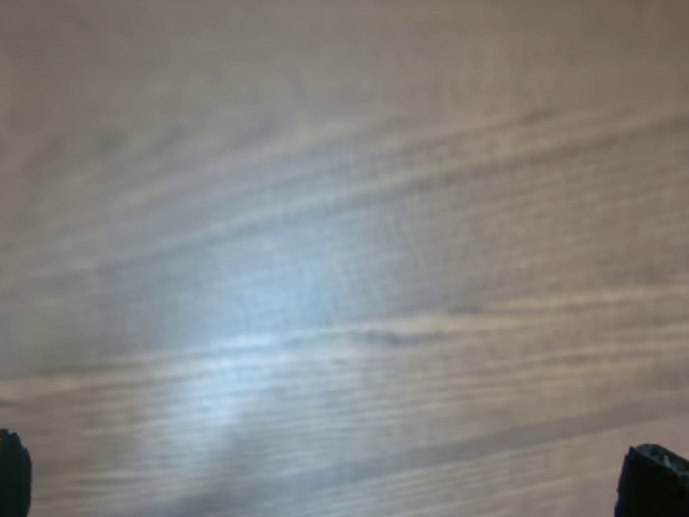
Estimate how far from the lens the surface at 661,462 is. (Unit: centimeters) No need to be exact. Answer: 9 centimeters
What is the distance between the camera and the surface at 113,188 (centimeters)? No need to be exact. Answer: 32 centimeters
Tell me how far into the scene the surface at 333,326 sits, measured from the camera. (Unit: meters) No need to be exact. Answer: 0.34 meters
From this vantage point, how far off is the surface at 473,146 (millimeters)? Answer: 390 millimeters
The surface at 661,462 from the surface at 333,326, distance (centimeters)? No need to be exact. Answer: 26 centimeters
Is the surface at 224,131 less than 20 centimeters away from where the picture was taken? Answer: no
